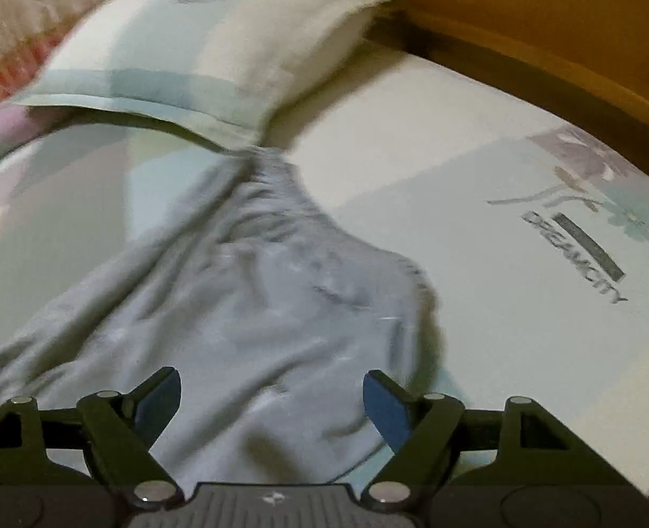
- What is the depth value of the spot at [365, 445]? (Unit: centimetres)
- The depth is 19.0 centimetres.
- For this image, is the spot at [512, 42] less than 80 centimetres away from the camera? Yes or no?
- Yes.
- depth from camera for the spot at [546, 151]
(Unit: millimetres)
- Looks like 348 millimetres.
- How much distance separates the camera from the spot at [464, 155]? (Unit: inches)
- The camera is 14.0 inches from the spot at [464, 155].
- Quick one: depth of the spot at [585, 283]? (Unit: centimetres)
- Approximately 23.3 centimetres.
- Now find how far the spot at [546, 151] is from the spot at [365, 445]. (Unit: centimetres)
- Around 33.2 centimetres, point to point.
